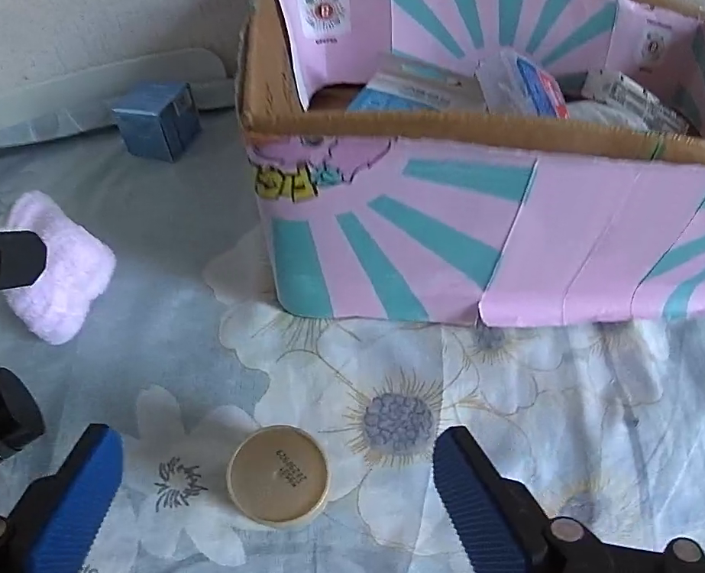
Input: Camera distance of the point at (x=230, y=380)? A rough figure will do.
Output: That's 7 inches.
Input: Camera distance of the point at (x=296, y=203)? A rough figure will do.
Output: That's 5 inches.
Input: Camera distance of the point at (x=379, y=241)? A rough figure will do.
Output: That's 6 inches.
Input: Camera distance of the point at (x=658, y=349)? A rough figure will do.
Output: That's 7 inches.
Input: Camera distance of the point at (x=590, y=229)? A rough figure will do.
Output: That's 6 inches.
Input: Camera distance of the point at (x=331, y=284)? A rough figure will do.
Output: That's 7 inches.
